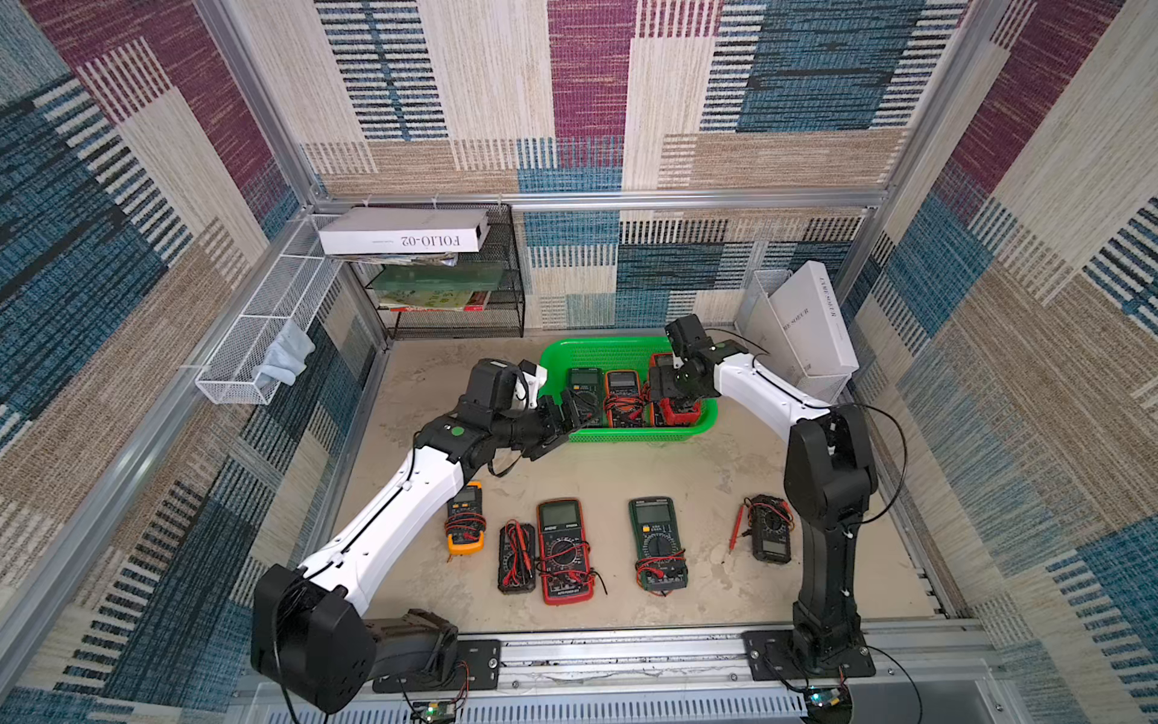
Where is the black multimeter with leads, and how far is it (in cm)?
(516, 541), 83.9 cm
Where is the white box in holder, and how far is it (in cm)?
(807, 309), 98.3 cm
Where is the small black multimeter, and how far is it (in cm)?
(760, 551), 83.3 cm
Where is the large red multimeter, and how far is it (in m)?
(564, 550), 0.830 m
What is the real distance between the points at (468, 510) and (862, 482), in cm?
66.3
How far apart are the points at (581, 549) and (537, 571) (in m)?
0.088
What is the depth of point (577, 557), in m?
0.829
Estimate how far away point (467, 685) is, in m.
0.729
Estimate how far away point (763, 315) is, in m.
1.037
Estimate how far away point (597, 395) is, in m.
1.066
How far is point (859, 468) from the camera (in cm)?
55.6
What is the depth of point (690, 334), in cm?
79.5
